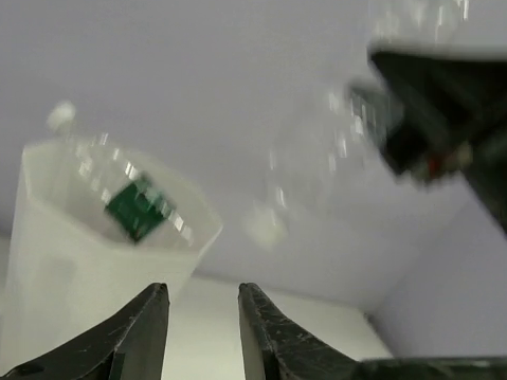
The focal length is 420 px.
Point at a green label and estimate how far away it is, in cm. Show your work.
Pixel: (141, 206)
Edges: (123, 189), (156, 227)
Size in pixels = sqrt((156 - 123)^2 + (227 - 189)^2) = 50 px
True size ≈ 5.5 cm
Distance = focal length * true size / size in pixels = 420 * 5.5 / 50 = 46.2 cm
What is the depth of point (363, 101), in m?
0.320
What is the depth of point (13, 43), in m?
0.565
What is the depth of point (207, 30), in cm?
61.5
